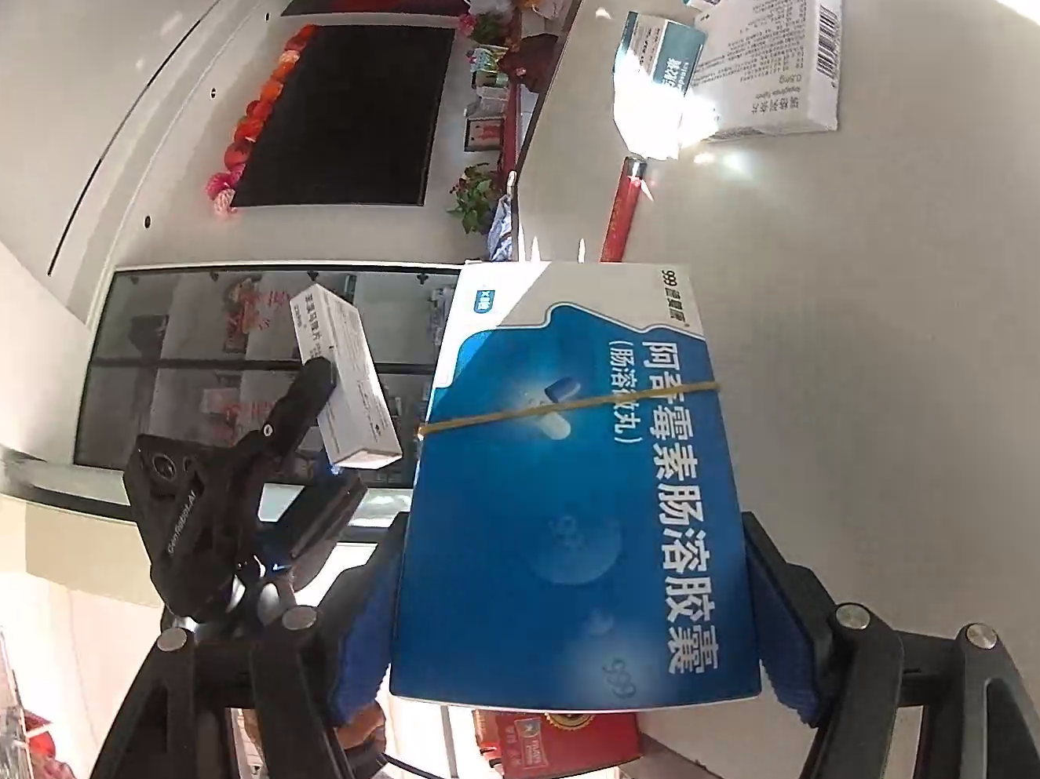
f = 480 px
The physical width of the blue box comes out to 76 mm.
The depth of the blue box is 106 mm.
